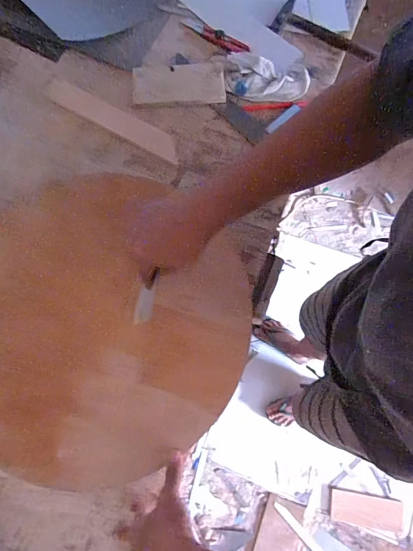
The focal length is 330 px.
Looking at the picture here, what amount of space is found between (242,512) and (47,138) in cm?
130.3

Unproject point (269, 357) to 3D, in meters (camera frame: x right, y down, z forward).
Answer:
(0.249, 0.326, 1.277)

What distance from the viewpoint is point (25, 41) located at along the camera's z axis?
2.252 feet

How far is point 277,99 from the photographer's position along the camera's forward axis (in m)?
0.660

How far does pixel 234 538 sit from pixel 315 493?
32.4 centimetres

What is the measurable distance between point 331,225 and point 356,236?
0.114 m

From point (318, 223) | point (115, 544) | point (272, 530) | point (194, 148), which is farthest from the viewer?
point (318, 223)

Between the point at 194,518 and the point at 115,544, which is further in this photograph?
the point at 194,518

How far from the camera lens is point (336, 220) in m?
1.445

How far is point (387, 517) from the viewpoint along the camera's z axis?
3.654ft

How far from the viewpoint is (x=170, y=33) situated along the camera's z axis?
0.667 meters

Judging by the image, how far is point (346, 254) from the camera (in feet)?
4.511

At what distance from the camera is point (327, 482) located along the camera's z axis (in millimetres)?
1173

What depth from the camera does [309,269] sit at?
4.540ft

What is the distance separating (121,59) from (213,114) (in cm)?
22.6

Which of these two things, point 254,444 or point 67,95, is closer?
point 67,95

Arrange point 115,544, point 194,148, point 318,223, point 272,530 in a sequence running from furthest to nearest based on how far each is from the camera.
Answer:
point 318,223 → point 272,530 → point 194,148 → point 115,544

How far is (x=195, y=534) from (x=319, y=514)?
1.455 ft

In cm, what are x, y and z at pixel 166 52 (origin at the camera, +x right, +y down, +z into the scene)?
(-7.9, -44.7, 66.1)

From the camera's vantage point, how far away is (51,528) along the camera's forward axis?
1.613 feet

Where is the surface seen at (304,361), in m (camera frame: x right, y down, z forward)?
(0.375, 0.330, 1.227)

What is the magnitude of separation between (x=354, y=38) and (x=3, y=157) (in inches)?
30.07

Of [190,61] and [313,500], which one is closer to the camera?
[190,61]
